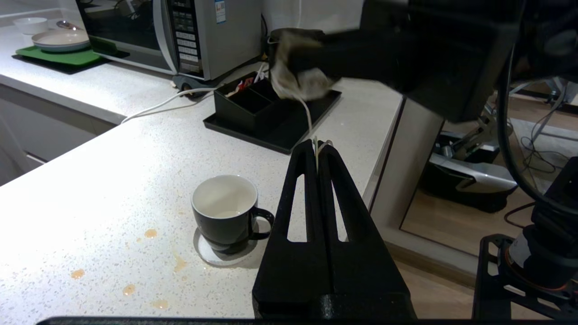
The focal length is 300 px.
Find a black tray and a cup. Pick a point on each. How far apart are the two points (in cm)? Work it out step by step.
Black tray: pixel (282, 139), depth ≈ 69.0 cm
Cup: pixel (223, 199), depth ≈ 41.5 cm
Difference across the image ≈ 13.3 cm
Depth difference = 69.0 − 41.5 = 27.5 cm
Straight-line distance = √(difference across the image² + depth difference²) = √(13.3² + 27.5²) = 30.5 cm
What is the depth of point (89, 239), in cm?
45.1
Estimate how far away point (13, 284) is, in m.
0.391
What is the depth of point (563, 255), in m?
0.451
